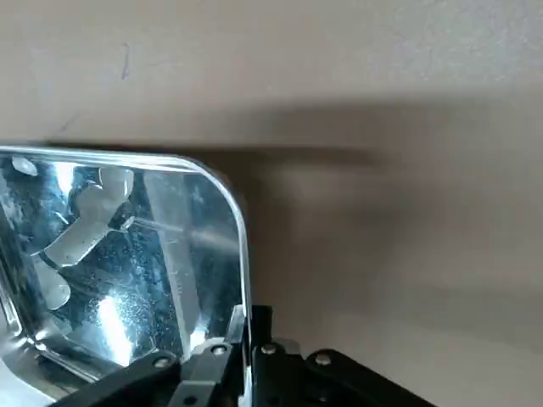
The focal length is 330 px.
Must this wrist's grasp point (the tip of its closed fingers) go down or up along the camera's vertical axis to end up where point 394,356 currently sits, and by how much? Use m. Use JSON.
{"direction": "down", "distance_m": 0.032}

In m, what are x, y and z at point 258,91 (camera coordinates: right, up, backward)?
(-0.007, 0.058, -0.168)

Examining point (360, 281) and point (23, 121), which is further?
point (23, 121)

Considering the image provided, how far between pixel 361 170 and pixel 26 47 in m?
0.23

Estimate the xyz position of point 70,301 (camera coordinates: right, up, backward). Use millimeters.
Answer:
(-165, -79, -267)

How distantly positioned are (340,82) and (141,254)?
165mm

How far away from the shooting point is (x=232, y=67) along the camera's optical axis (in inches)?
6.65

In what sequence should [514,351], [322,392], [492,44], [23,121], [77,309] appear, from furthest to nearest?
[77,309] → [23,121] → [514,351] → [492,44] → [322,392]

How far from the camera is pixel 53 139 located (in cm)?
23.5

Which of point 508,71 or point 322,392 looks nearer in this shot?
point 322,392

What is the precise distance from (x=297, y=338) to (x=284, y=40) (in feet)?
0.56

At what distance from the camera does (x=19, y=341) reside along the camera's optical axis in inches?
11.70

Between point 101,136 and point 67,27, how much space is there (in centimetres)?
6.7

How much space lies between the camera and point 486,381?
17.1cm

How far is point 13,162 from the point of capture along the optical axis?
0.24 metres

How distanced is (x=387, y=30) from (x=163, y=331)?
0.23m

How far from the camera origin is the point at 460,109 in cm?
13.8

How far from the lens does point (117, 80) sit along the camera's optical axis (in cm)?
19.8

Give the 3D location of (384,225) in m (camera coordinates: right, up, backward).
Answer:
(0.057, -0.011, -0.165)

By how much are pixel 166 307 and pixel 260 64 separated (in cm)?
16.8

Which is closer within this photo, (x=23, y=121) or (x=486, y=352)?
(x=486, y=352)

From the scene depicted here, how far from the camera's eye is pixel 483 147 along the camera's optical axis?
139 millimetres

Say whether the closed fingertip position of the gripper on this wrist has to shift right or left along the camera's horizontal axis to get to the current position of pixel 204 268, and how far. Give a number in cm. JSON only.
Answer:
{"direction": "left", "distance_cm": 3.3}

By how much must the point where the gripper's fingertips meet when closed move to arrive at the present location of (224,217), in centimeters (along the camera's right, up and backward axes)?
(-1.8, 4.8, -2.7)

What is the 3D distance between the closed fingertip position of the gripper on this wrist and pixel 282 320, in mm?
58

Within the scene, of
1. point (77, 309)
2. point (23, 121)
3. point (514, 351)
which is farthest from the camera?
point (77, 309)

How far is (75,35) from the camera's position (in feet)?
0.65
